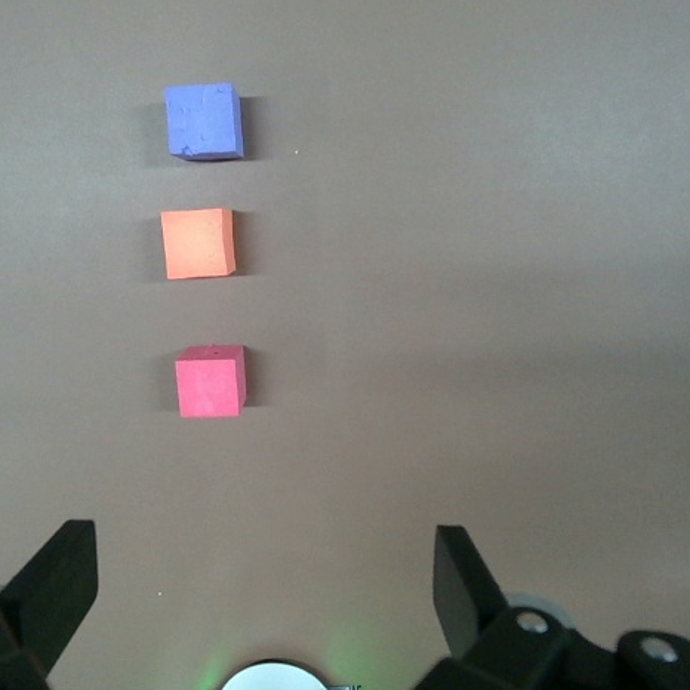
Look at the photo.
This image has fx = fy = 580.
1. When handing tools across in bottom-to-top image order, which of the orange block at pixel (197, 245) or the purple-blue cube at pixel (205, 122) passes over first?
The orange block.
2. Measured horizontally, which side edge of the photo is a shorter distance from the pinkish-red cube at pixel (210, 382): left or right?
Left.
